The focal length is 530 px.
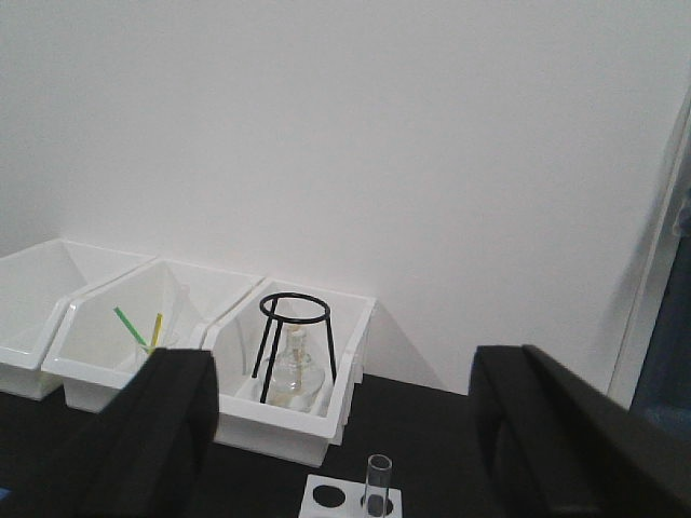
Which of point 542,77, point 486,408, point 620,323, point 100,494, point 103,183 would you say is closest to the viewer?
point 100,494

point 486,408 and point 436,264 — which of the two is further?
point 436,264

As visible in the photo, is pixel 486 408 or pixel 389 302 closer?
pixel 486 408

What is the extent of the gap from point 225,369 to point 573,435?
0.554m

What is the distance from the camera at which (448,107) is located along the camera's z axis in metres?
0.648

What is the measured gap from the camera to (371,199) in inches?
27.21

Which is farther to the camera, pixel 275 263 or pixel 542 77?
pixel 275 263

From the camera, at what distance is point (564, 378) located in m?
0.093

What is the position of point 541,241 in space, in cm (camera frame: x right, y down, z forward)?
(24.8, -0.1, 66.5)

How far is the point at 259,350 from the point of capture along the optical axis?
2.073ft

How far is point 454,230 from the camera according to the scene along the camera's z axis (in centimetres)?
68.2

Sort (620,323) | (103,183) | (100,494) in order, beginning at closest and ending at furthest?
(100,494)
(620,323)
(103,183)

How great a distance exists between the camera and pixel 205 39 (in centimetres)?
68.2

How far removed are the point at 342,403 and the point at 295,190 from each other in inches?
11.61

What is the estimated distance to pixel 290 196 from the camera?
71.0 centimetres

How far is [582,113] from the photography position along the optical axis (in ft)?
2.044

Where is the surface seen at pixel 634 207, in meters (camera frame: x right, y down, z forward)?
(0.347, -0.041, 0.636)

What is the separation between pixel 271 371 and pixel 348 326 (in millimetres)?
165

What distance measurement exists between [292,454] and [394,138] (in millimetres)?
387

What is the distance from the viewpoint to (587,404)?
0.279 feet

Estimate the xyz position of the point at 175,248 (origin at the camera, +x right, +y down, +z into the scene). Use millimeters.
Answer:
(-238, 10, 761)

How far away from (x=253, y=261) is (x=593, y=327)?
455mm

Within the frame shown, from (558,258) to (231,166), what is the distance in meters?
0.440
